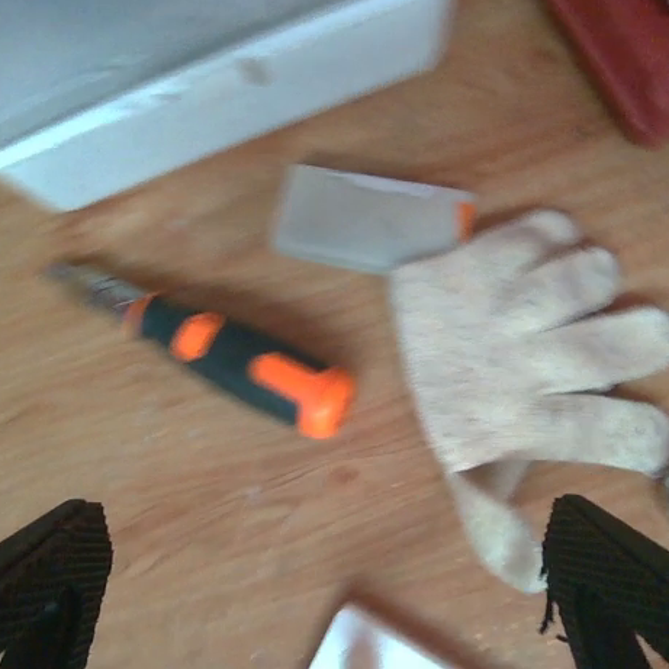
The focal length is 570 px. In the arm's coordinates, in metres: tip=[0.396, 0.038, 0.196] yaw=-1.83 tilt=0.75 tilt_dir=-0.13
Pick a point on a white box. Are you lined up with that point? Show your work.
White box: at (15, 74)
Going straight down, the gripper lands at: (382, 501)
Error right in the picture: about -0.144 m
Error up in the picture: about 0.175 m
Picture right, in the arm's axes = (cos(yaw), sin(yaw)) = (cos(-1.83), sin(-1.83)) = (-0.256, -0.967)
Picture up, in the arm's axes = (-sin(yaw), cos(yaw)) = (0.967, -0.256)
Move = error right * picture right + error up * picture up = -0.144 * (-0.256, -0.967) + 0.175 * (0.967, -0.256) = (0.206, 0.094) m
Target = tip + move = (0.396, 0.038) + (0.206, 0.094) = (0.602, 0.132) m
Length of the move = sqrt(0.206^2 + 0.094^2) = 0.226 m
Lined up (within 0.02 m)? 0.226 >= 0.02, so no
